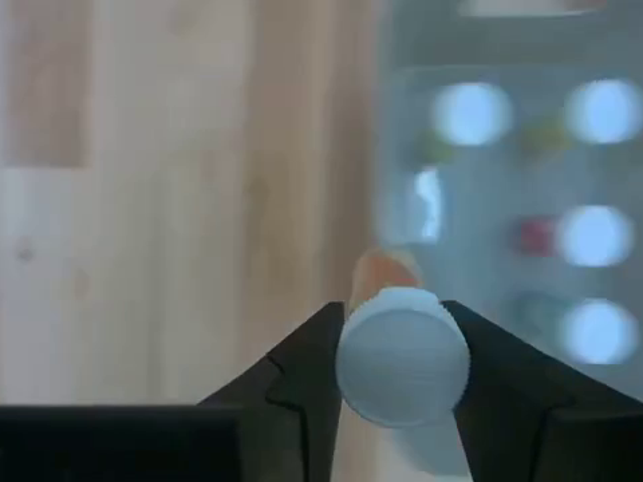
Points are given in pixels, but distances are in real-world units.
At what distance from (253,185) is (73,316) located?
128mm

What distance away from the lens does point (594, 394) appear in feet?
0.192

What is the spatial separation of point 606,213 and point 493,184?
2.77 inches

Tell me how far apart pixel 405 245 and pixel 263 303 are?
0.286 feet

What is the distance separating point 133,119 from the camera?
25.1cm

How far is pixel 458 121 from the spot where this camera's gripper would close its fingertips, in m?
0.105

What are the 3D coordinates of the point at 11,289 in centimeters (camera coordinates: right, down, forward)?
(-17.6, 2.8, 25.7)

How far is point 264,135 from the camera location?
9.74 inches

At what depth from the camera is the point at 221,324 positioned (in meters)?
0.251

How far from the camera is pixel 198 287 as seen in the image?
251 mm

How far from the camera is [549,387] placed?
61 mm

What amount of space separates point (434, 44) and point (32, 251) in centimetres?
25.6

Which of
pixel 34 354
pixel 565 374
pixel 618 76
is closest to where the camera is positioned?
pixel 565 374

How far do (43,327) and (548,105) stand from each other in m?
0.314

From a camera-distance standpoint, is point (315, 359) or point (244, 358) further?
point (244, 358)

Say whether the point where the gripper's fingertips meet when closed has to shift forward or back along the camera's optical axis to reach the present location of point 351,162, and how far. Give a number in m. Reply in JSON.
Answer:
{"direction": "forward", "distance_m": 0.137}

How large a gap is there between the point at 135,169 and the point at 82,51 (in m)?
0.072

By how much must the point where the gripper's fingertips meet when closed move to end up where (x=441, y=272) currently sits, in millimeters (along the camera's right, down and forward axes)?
(51, -1, 136)

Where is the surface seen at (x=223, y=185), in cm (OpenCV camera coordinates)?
(-5.5, -3.1, 24.9)

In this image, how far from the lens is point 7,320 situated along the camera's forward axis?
0.845 ft

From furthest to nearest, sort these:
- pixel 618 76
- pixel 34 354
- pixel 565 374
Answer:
pixel 34 354, pixel 618 76, pixel 565 374

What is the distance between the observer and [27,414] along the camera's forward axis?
36 mm

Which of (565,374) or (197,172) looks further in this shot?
(197,172)

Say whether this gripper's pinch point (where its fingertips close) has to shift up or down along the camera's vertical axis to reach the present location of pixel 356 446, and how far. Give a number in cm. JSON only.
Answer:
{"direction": "down", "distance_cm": 10.0}

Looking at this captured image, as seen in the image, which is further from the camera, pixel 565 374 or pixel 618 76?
pixel 618 76

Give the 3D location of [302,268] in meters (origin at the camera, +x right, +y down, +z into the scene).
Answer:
(-0.011, 0.016, 0.248)

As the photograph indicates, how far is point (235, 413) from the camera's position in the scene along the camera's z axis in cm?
3.6
